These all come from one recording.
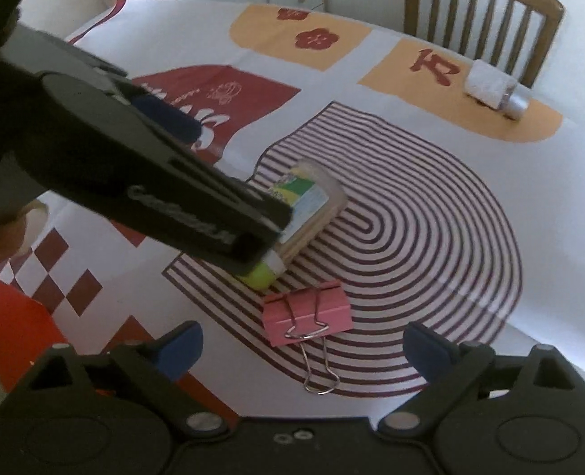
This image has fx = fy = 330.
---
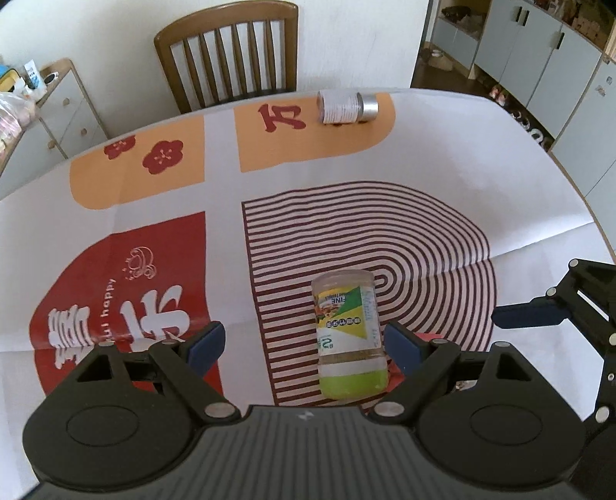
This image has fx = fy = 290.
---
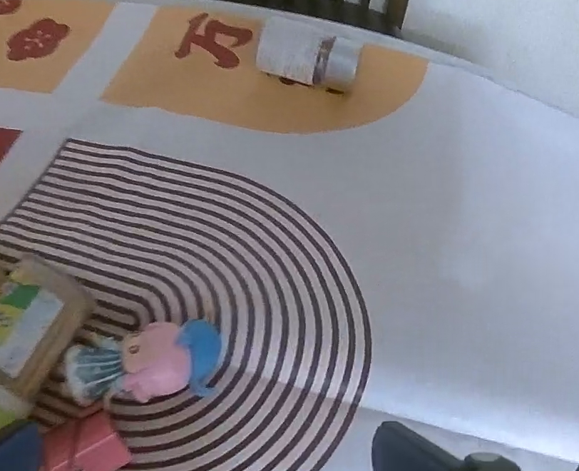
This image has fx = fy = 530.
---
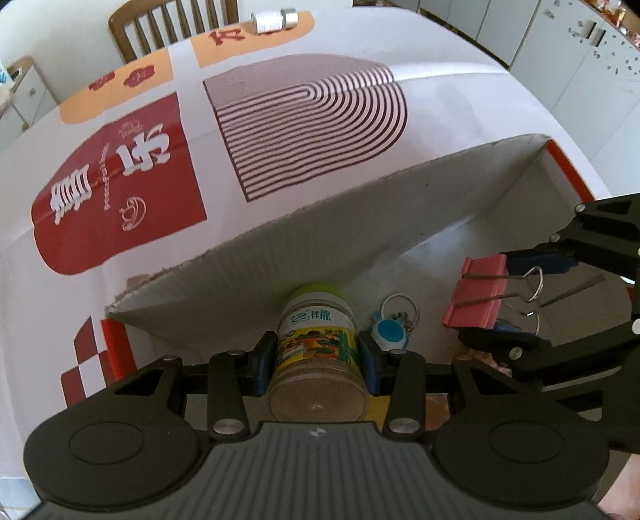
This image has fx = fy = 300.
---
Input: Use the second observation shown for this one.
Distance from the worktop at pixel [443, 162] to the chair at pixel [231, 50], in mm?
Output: 849 millimeters
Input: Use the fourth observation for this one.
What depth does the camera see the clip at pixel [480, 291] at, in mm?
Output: 160 millimeters
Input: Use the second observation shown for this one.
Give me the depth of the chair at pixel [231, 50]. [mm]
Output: 763 millimeters
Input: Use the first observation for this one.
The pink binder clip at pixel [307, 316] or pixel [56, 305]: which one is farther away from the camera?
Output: pixel [56, 305]
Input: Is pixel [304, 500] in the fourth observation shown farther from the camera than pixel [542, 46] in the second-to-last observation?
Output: no
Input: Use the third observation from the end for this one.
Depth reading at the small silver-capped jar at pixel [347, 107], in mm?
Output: 294 millimeters
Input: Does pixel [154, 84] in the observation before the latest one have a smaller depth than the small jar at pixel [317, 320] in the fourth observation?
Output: no
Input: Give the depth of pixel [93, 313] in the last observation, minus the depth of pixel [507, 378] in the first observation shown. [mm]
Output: 125 millimeters
